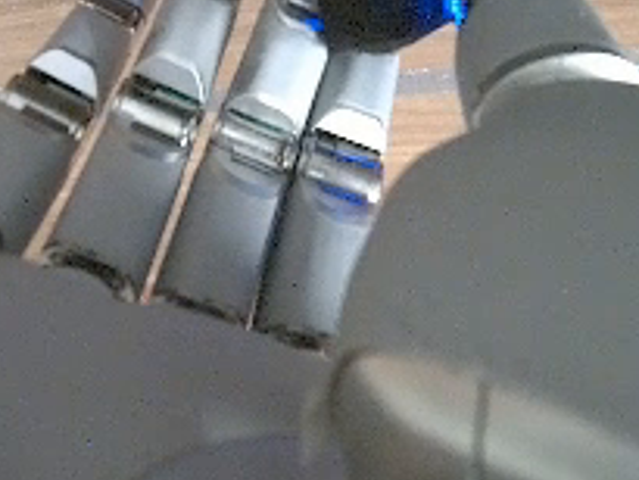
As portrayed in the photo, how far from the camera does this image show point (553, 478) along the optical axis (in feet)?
0.176

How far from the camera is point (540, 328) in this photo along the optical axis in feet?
0.189

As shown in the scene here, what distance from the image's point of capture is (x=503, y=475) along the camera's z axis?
5.5 cm

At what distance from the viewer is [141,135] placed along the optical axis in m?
0.107

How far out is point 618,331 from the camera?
57 mm

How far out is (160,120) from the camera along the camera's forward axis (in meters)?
0.109
